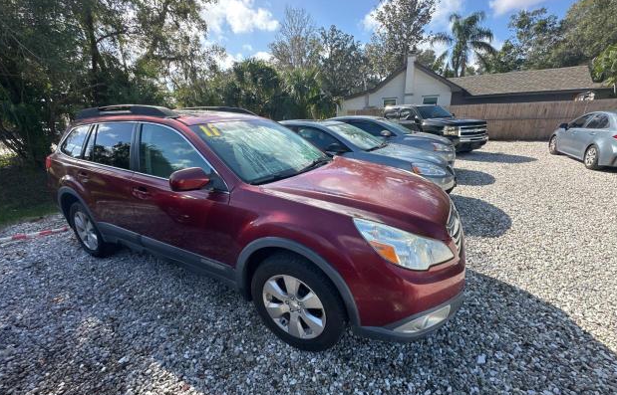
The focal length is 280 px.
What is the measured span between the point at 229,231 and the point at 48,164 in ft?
11.6

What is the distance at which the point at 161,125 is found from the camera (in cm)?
263

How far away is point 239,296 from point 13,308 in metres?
2.35

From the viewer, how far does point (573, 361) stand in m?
2.00

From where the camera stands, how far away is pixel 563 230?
13.1ft

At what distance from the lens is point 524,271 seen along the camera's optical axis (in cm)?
309

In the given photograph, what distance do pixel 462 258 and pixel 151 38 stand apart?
493 inches

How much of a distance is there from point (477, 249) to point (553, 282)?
81 cm

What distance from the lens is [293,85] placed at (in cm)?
1470

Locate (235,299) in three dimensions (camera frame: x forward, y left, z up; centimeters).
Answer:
(275, 73, -102)

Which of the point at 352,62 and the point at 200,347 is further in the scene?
the point at 352,62

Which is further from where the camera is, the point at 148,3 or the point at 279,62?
the point at 279,62

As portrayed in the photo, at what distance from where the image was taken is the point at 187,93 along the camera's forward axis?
13162 millimetres

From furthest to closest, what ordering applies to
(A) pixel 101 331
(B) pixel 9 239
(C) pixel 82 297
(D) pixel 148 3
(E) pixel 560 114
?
(E) pixel 560 114 > (D) pixel 148 3 > (B) pixel 9 239 > (C) pixel 82 297 > (A) pixel 101 331

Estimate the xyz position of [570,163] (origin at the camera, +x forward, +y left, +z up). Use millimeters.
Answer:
(8039, -7595, 984)

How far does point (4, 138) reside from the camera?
7.17 meters

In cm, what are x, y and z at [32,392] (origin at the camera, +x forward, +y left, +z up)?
(193, 195, -138)

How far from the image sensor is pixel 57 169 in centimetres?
367

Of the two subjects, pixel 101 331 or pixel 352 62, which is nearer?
pixel 101 331

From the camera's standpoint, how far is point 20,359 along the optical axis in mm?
2203

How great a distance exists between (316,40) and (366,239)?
33.8m

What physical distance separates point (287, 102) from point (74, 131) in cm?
1194

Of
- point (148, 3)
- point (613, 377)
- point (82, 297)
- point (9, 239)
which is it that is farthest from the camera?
point (148, 3)
